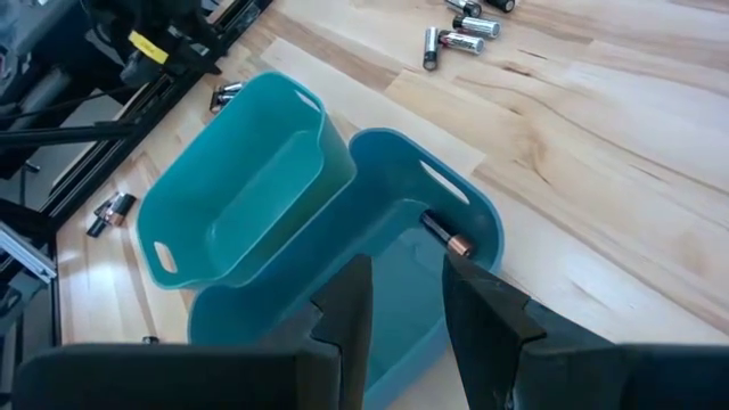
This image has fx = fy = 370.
### Which is the closer of the two, the surface at (322, 280) or the surface at (55, 157)? Tell me briefly.
The surface at (322, 280), I think.

### What's the distance from my viewpoint to the surface at (617, 187)? Answer in a sentence.
It's roughly 24.4 cm from the lens.

### Is the surface at (280, 129) less than 78 cm out from the lens? (Y/N)
Y

